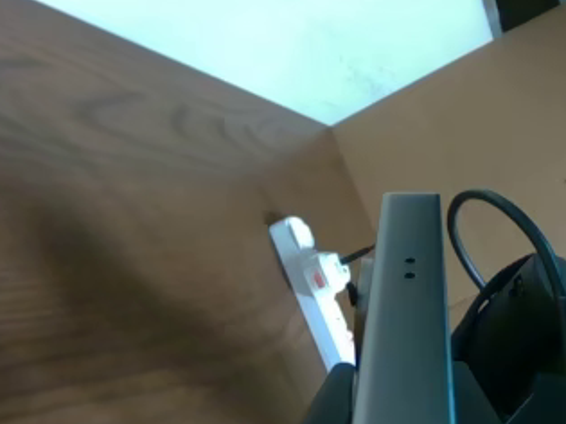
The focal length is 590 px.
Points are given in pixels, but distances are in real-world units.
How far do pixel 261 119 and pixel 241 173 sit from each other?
0.524 ft

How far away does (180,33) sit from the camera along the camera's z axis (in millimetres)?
660

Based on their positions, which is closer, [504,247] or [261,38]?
[261,38]

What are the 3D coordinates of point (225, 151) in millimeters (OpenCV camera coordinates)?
(-65, -72, 725)

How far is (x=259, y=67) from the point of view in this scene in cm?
80.6

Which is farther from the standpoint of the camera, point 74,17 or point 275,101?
point 275,101

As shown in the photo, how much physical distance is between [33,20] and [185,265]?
0.24m

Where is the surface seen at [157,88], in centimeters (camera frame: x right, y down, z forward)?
(-12.9, -13.1, 65.1)

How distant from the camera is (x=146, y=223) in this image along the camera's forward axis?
533mm

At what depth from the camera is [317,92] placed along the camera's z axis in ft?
3.17

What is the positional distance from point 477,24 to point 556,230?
0.38m

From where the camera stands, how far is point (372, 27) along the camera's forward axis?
801 millimetres

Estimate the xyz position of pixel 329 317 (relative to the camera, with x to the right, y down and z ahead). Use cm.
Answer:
(5.9, 12.7, 71.4)

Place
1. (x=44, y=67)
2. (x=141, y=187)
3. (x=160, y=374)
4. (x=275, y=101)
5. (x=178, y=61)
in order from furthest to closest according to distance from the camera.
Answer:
(x=275, y=101) > (x=178, y=61) > (x=141, y=187) > (x=44, y=67) > (x=160, y=374)

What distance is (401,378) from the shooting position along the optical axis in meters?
0.08

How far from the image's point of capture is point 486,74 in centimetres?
100.7

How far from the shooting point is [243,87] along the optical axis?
853mm

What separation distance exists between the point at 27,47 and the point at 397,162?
72.3 cm

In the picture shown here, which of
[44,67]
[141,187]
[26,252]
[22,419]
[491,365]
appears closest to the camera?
[491,365]

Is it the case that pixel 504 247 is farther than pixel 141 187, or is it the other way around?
pixel 504 247

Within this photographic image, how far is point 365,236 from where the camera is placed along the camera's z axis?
1.07 meters

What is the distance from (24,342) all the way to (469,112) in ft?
2.77

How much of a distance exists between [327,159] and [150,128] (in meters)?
0.51
